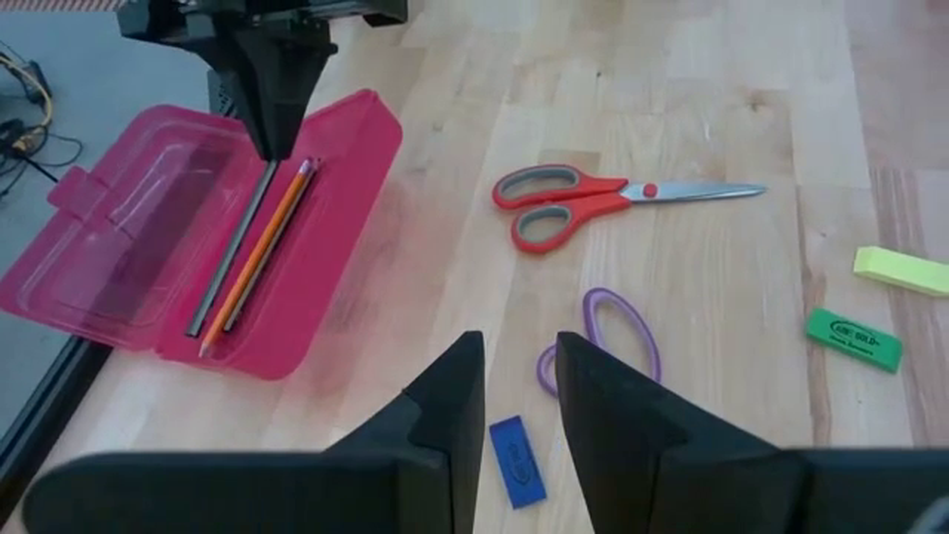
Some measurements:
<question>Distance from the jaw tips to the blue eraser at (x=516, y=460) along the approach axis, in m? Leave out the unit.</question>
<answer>0.128</answer>
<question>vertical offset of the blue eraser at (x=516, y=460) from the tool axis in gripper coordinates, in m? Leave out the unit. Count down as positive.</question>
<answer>0.143</answer>
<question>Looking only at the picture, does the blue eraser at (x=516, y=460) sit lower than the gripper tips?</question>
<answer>yes</answer>
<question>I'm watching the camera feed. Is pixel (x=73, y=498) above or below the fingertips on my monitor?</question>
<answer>below</answer>
